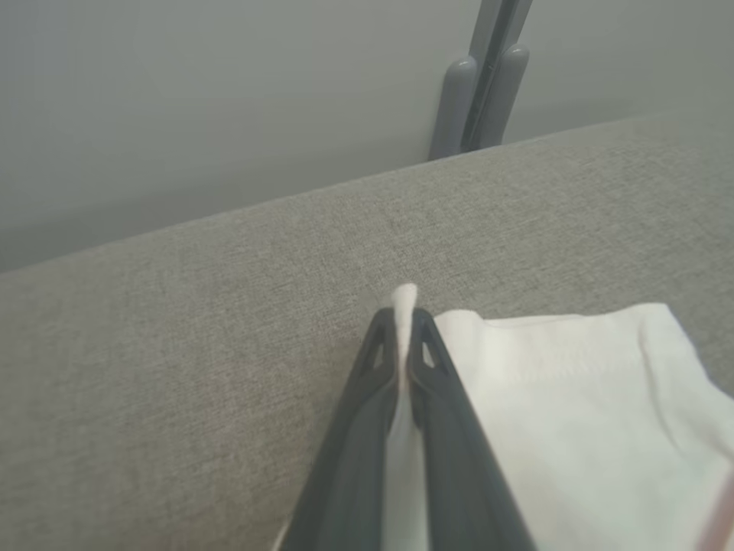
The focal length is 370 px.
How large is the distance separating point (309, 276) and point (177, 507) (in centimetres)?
7.5

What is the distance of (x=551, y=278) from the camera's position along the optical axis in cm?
13.6

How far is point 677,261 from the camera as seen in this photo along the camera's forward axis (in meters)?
0.14

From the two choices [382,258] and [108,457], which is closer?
[108,457]

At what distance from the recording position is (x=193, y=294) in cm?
13.2

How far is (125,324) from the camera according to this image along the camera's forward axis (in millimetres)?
126

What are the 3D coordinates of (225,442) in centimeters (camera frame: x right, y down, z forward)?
(-3.8, 4.5, 10.3)

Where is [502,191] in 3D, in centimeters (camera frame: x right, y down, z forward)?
(6.1, -3.8, 16.3)

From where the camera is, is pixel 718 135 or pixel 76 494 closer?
pixel 76 494

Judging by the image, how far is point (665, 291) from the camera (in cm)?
13.5

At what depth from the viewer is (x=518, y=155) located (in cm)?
18.0

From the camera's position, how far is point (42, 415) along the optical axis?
0.11 m

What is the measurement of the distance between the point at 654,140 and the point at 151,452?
0.27 m

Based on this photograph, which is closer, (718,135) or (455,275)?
(455,275)

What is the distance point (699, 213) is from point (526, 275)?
0.11 m

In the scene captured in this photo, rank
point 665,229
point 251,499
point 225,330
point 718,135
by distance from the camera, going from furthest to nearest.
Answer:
point 718,135 > point 665,229 > point 225,330 > point 251,499

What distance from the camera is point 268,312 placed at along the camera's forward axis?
12.7 centimetres

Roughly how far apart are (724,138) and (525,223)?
0.17 m

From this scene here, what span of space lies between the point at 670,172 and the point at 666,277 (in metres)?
0.08

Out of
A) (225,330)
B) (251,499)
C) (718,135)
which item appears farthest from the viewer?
(718,135)

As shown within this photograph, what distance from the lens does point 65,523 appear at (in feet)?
0.31

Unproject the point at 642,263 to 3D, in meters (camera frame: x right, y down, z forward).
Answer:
(0.114, -0.005, 0.142)
